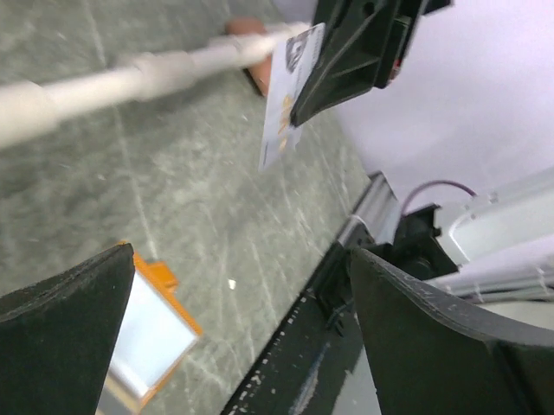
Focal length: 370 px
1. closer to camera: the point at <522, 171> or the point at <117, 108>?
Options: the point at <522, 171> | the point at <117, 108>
the point at <117, 108>
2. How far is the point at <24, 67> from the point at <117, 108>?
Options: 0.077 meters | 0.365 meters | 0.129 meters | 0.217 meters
0.077 meters
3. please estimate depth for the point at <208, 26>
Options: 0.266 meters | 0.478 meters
0.478 meters
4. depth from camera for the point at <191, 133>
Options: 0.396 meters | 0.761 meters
0.396 meters
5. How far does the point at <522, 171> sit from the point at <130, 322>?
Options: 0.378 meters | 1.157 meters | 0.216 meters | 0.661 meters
0.661 meters
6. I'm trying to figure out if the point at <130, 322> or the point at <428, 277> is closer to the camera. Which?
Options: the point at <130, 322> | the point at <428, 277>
the point at <130, 322>
